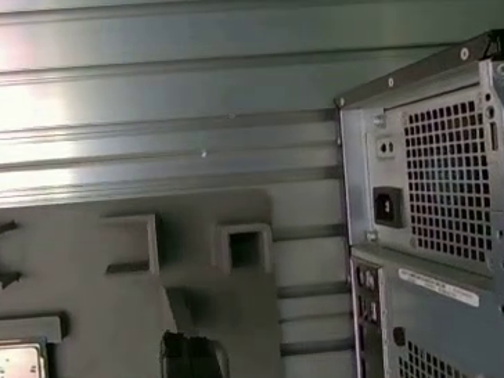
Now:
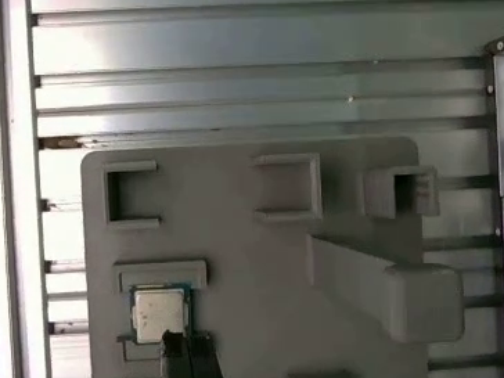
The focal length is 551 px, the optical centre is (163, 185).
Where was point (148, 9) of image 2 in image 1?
[6, 72]
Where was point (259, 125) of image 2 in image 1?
[116, 181]
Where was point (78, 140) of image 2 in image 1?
out of view
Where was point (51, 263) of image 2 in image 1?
out of view
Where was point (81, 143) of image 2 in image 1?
out of view
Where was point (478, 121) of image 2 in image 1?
[331, 171]
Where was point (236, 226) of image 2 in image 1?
[93, 280]
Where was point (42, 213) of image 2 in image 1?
out of view
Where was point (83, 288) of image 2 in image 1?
out of view
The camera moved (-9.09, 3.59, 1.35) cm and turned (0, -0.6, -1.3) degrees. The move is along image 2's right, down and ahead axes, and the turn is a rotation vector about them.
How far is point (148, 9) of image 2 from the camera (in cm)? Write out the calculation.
Match in image 1: (6, 72)
Lens distortion: small
Without the rotation = (6, 72) rotated by (0, 0.6, 1.3) degrees = (15, 69)
Parallax in x = 15 − 148 = -133 px
Pixels from centre = 15 − 163 = -148 px
Depth = (focal length × move right − pixels from centre × move ahead) ÷ parallax = (551 × (-9.09) − (-148) × 1.35) ÷ (-133) = (-5008.59 − (-199.8)) ÷ (-133) = -4808.79 ÷ (-133) = 36.2 cm
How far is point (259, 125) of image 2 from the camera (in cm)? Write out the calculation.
Match in image 1: (116, 181)
Lens distortion: small
Without the rotation = (116, 181) rotated by (0, 0.6, 1.3) degrees = (122, 180)
Parallax in x = 122 − 259 = -137 px
Pixels from centre = 122 − 163 = -41 px
Depth = (focal length × move right − pixels from centre × move ahead) ÷ parallax = (551 × (-9.09) − (-41) × 1.35) ÷ (-137) = (-5008.59 − (-55.35)) ÷ (-137) = -4953.24 ÷ (-137) = 36.2 cm
